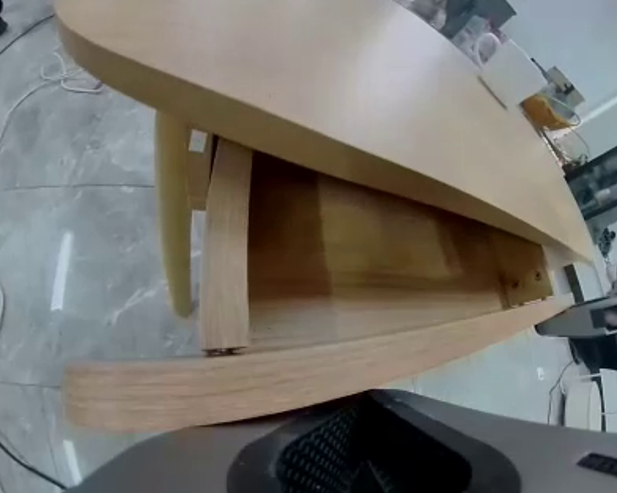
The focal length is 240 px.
Along the camera's viewing axis, the point at (565, 172) is 1461 millimeters out.
The point at (578, 145) sits 1348 millimeters from the camera.
The depth of the point at (546, 95) exceeds that of the point at (570, 419) by 682 millimeters.
The real-world distance between the point at (488, 355) and the point at (565, 172) is approximately 2391 millimeters.
Measured from the camera, the point at (501, 98) is 298 millimeters away.
From the viewpoint of this photo, the point at (528, 352) is 772 millimeters away.
